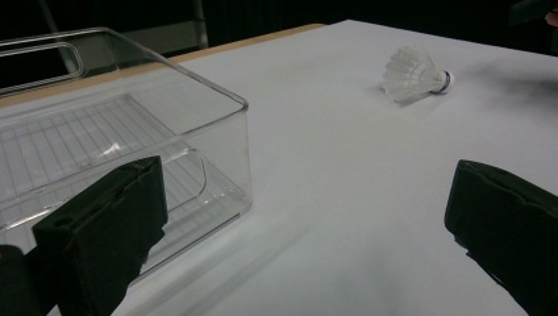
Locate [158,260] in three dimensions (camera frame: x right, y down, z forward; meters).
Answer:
(-0.070, 0.059, 0.164)

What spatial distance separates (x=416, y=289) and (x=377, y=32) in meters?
0.549

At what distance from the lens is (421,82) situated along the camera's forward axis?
320 mm

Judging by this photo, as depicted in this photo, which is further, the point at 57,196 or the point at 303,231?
the point at 303,231

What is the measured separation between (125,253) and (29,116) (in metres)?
0.326

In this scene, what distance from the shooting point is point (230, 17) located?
1.026 meters

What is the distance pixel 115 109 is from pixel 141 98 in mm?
32

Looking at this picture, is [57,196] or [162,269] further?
[162,269]

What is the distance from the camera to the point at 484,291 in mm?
154

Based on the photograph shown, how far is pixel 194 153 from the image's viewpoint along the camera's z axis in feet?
0.478

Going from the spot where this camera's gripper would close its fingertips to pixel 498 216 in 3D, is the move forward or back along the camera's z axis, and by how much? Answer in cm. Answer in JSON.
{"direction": "back", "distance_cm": 4.3}

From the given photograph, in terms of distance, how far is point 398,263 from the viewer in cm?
16.7

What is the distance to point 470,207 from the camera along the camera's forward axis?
7.8 centimetres

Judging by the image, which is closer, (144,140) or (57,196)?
(57,196)

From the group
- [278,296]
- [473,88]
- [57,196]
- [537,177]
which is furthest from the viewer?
[473,88]

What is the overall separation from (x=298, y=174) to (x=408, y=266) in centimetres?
10.1

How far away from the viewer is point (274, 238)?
0.592 feet

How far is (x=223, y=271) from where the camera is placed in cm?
16.2

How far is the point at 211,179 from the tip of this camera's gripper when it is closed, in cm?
6.9

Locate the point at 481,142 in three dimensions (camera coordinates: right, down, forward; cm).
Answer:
(19.0, -1.5, 26.7)

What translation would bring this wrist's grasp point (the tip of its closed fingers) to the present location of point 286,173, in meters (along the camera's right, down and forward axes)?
(-0.004, 0.005, 0.118)

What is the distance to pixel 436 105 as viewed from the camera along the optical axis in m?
0.327

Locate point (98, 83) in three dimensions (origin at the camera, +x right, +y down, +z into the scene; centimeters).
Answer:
(-22.2, -9.1, 34.7)

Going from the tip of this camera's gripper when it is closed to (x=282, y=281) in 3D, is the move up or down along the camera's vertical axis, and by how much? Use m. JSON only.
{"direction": "down", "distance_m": 0.061}

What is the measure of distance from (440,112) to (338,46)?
24.6 cm

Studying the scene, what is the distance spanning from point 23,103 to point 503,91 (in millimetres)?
570

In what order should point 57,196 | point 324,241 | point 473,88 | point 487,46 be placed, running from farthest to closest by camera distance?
point 487,46 > point 473,88 > point 324,241 > point 57,196
